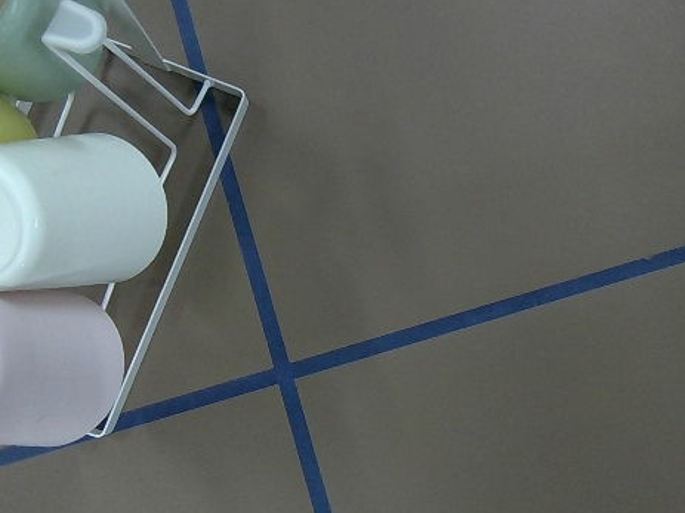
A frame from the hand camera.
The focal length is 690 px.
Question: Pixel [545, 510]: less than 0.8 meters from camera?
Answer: Yes.

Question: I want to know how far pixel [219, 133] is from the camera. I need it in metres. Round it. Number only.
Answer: 0.44

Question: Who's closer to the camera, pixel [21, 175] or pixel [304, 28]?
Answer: pixel [21, 175]

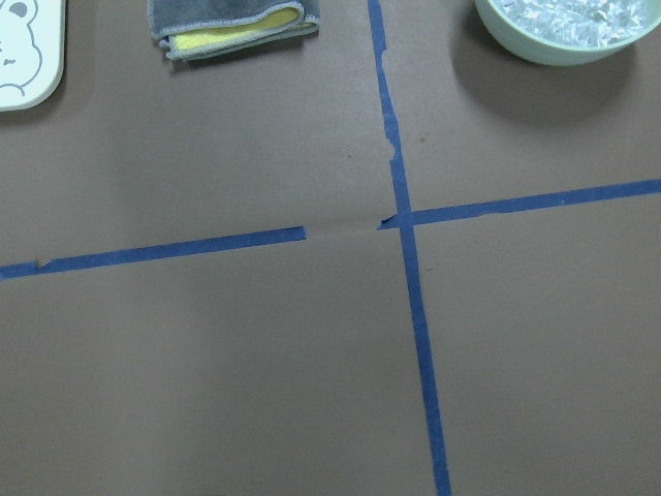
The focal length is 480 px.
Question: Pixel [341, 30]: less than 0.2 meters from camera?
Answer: No.

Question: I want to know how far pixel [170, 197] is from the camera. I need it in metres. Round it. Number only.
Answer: 0.35

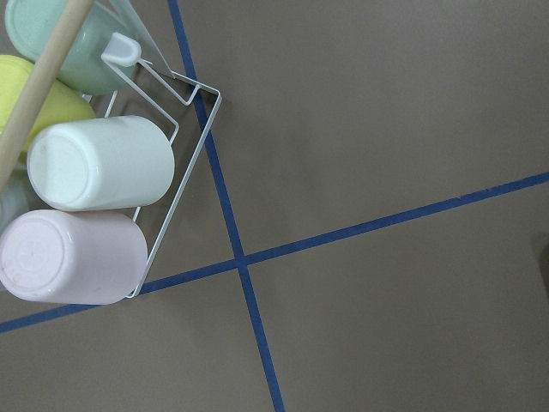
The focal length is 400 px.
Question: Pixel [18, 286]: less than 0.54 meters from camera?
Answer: Yes.

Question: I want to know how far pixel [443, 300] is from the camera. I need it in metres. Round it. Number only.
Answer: 0.41

